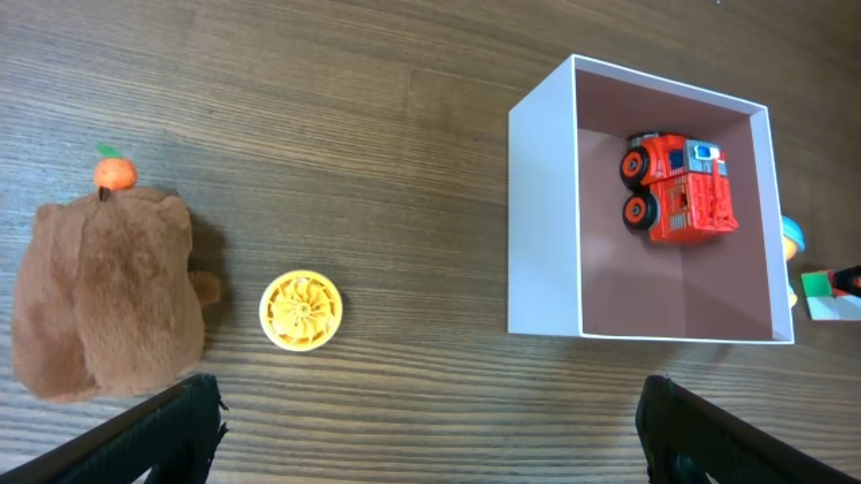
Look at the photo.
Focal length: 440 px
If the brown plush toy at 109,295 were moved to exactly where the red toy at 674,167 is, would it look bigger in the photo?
no

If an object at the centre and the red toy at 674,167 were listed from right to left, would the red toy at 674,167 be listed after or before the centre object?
before

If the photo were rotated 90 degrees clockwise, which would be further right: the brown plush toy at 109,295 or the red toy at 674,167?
the red toy

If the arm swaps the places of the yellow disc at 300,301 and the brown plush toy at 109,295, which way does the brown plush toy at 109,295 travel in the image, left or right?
right

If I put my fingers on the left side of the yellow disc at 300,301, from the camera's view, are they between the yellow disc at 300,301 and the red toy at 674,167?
no

